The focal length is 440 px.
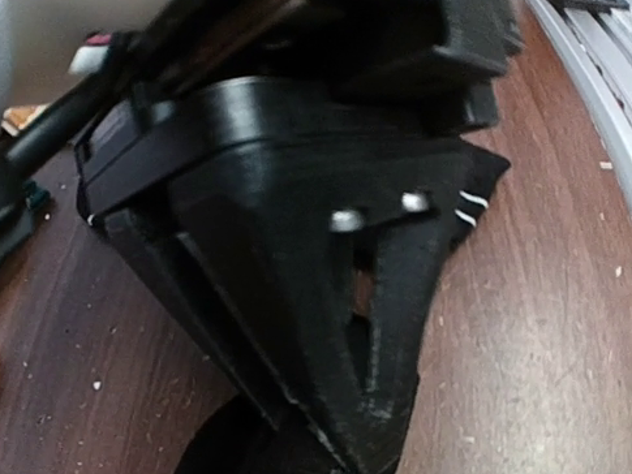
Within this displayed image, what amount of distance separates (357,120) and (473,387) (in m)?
0.09

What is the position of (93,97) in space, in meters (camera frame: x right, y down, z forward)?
(-0.037, -0.024, 0.065)

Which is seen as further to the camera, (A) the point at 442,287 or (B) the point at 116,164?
(A) the point at 442,287

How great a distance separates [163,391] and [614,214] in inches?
7.15

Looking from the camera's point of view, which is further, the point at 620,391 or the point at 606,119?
the point at 606,119

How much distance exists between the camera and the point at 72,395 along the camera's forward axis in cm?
13.5

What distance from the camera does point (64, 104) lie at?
6.2cm

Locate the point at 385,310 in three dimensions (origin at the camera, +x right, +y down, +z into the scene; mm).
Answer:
(15, 16, 91)

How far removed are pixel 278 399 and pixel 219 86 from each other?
0.217ft

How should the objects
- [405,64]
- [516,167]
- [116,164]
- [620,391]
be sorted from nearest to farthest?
[405,64] < [116,164] < [620,391] < [516,167]

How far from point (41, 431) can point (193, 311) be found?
0.336ft

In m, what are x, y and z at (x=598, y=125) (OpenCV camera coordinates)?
(0.140, -0.057, 0.182)

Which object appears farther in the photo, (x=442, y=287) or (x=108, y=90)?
(x=442, y=287)

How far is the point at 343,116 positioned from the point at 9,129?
11.48 inches

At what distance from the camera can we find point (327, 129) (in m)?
0.06

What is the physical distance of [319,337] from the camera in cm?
7.0

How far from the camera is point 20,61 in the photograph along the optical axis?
5.2cm

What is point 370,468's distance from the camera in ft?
0.29

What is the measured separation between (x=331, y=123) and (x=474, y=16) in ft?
0.09

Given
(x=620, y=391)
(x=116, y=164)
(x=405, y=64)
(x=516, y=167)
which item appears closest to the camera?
(x=405, y=64)

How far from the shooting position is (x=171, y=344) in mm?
143

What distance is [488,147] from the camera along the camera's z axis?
180 millimetres

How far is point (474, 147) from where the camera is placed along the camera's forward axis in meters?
0.17
